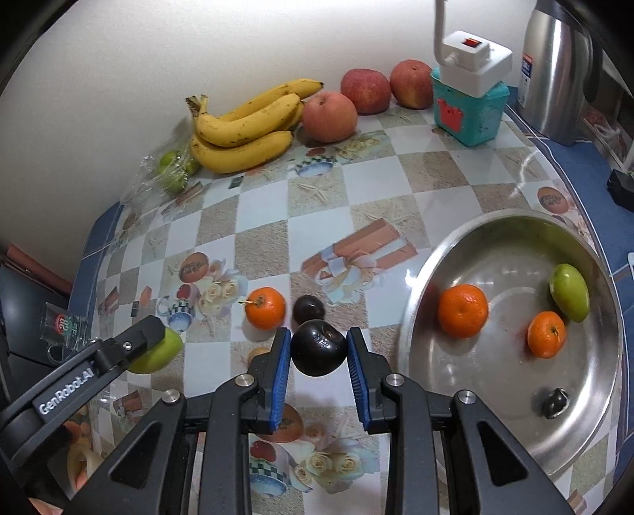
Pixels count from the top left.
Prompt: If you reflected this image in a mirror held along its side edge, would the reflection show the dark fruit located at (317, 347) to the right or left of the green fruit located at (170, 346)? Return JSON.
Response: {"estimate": "left"}

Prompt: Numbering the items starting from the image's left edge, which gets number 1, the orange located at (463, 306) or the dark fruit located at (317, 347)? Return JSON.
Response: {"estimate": "the dark fruit"}

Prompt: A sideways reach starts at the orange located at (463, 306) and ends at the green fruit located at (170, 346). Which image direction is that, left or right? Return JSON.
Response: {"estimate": "left"}

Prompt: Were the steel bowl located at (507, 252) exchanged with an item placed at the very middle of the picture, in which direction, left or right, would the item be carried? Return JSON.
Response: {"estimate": "right"}

